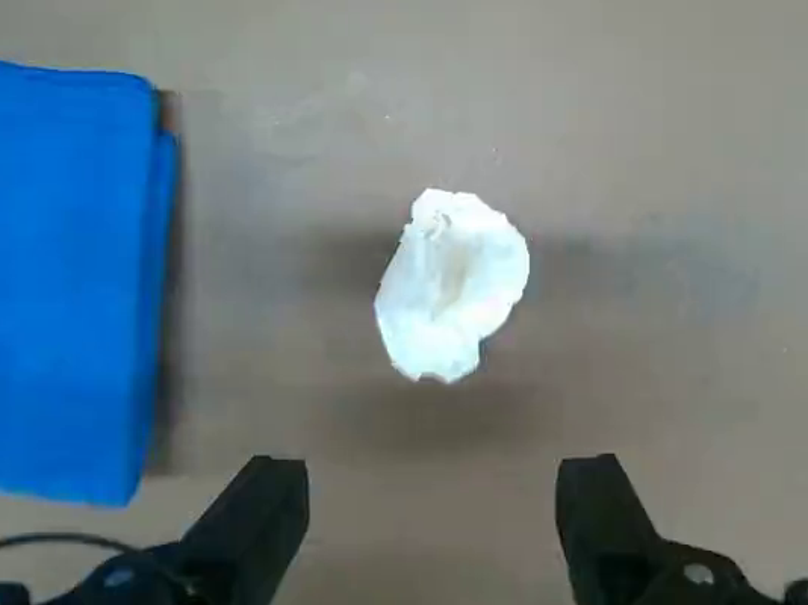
The longest side of the used tissue is approximately 8.3 centimetres.
The breadth of the used tissue is about 5.9 centimetres.
Measured in 3D, the distance from the used tissue located at (450, 285) to the folded blue cloth located at (67, 279) is 15.8 centimetres.
